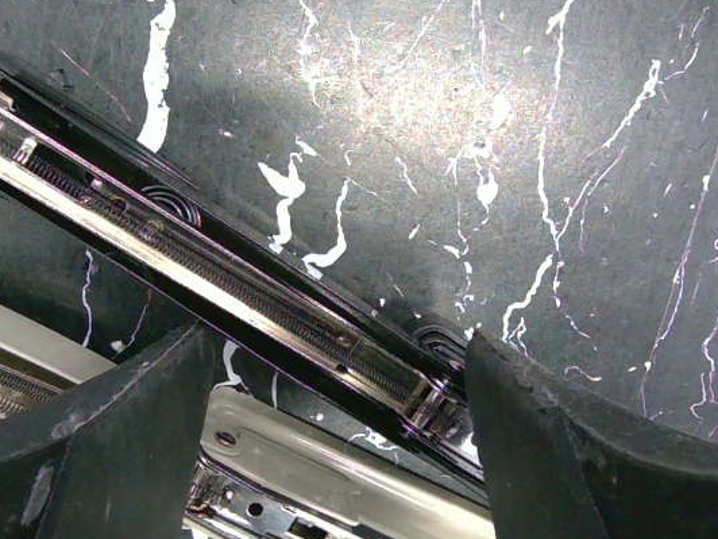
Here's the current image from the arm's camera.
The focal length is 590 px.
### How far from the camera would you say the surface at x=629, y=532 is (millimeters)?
64 millimeters.

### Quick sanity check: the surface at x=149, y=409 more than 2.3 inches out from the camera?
Yep.

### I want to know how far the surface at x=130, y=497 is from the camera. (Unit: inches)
4 inches.

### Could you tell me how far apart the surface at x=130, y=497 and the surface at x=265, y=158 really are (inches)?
4 inches.

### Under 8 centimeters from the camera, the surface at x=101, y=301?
Nope.

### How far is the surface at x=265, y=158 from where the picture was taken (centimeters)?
15 centimeters.

